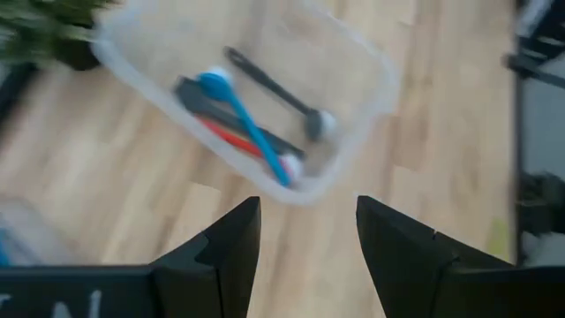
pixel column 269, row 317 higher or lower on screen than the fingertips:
lower
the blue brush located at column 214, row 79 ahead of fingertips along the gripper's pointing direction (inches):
12
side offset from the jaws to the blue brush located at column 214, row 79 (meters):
left: 0.10
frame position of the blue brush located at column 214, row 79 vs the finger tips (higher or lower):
higher
